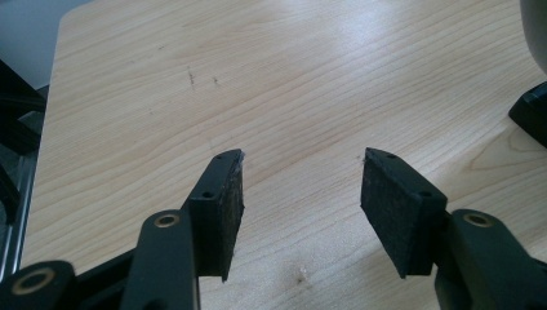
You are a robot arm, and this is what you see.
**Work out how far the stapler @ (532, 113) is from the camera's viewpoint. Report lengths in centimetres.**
16.1

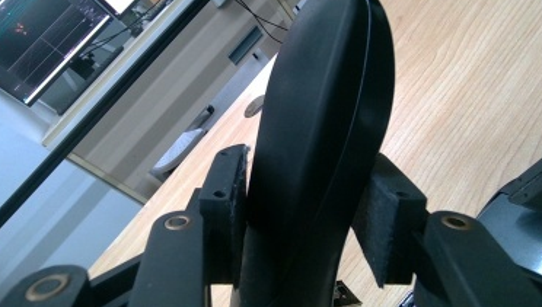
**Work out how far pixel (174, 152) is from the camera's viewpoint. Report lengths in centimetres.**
204.1

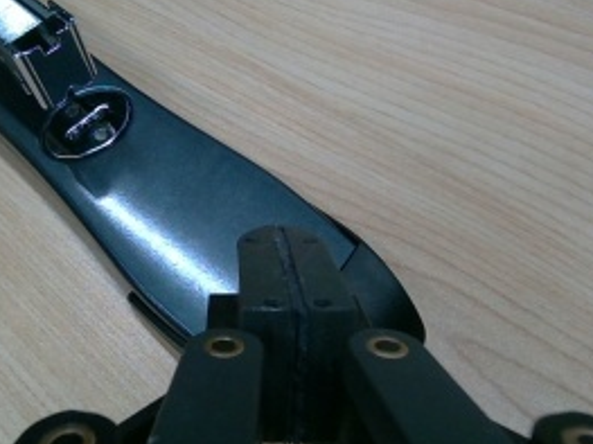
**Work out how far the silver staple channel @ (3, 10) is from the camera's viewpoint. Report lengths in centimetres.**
12.4

